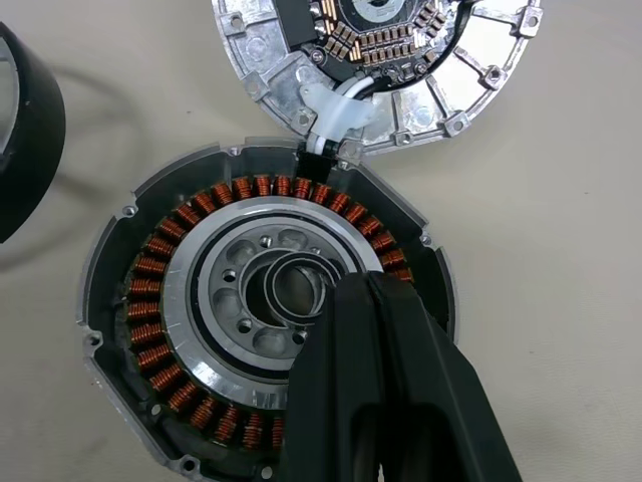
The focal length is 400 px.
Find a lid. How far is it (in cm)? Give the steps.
Position in the image: (431, 60)
Edge pixels: (241, 79), (506, 79)
Span in pixels = 506 - 241 = 265 px
Real span ≈ 7.7 cm
Depth = focal length × real span / span in pixels = 400 × 7.7 / 265 = 11.6 cm
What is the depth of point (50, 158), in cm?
10.4
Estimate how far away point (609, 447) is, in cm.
12.1
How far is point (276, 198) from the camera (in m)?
0.11
